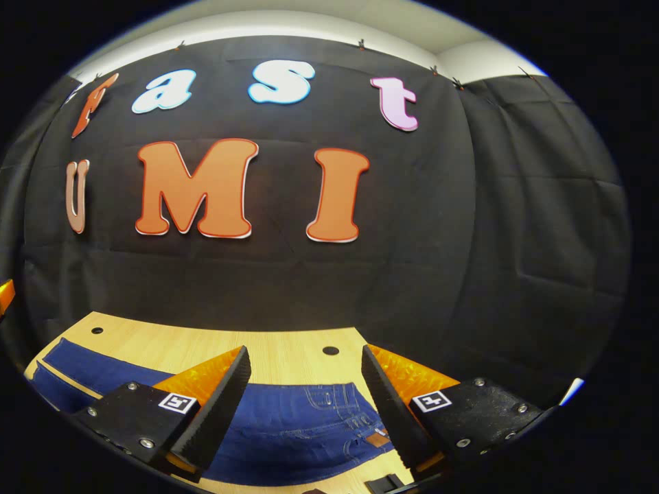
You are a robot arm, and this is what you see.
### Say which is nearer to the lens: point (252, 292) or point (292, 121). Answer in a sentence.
Looking at point (252, 292) and point (292, 121), the camera sits closer to point (292, 121).

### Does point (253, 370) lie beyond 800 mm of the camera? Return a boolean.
false

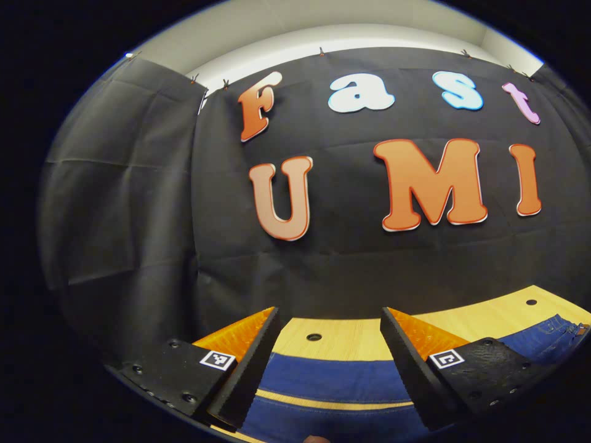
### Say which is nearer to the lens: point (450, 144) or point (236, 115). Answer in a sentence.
Looking at point (450, 144) and point (236, 115), the camera sits closer to point (450, 144).

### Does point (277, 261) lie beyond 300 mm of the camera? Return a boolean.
true

